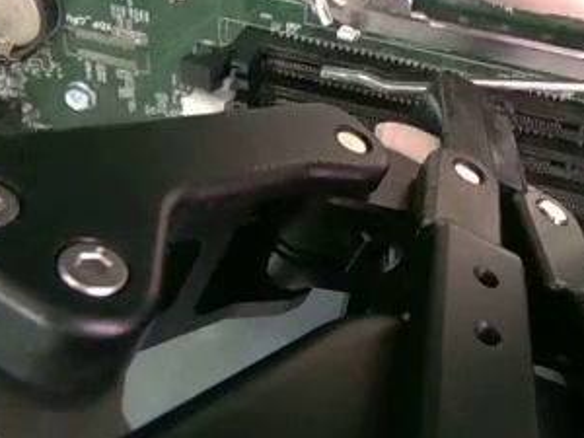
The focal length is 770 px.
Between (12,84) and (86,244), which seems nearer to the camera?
(86,244)

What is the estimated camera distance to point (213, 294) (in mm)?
105

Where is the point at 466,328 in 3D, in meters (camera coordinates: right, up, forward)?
(0.018, -0.011, 0.080)

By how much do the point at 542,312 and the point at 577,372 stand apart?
0.01m

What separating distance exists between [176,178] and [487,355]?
3.9 centimetres

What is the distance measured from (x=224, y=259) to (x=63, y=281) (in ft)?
0.11

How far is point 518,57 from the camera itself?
155 mm

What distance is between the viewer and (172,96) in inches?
7.64

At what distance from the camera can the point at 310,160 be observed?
102 millimetres

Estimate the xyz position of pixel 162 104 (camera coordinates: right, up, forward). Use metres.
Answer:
(-0.032, 0.029, 0.197)

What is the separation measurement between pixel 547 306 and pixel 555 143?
7.4 cm

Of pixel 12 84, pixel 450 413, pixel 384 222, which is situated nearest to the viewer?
pixel 450 413

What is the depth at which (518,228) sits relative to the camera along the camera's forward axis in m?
0.12

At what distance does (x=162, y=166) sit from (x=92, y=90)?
120 mm

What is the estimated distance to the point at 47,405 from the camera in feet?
0.24

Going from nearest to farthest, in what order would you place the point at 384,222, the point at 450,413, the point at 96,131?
the point at 450,413 → the point at 96,131 → the point at 384,222

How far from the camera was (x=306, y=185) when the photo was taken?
10.2 centimetres

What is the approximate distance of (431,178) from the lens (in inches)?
4.38

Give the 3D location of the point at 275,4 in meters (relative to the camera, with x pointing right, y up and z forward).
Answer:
(-0.003, 0.047, 0.167)

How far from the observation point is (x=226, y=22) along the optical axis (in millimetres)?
175

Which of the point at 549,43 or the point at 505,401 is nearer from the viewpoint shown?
the point at 505,401

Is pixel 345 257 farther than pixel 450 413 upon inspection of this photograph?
Yes
